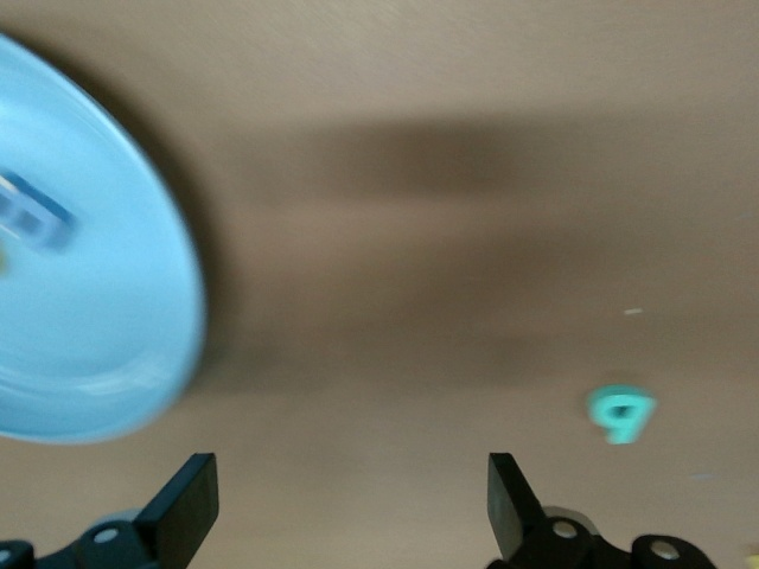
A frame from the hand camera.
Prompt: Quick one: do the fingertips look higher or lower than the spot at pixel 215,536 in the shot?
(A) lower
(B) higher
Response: B

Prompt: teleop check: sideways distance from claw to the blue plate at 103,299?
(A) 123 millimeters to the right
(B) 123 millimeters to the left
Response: B

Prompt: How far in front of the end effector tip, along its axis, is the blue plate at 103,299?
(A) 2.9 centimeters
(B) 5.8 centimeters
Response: B

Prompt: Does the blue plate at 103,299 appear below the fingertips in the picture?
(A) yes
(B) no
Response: B

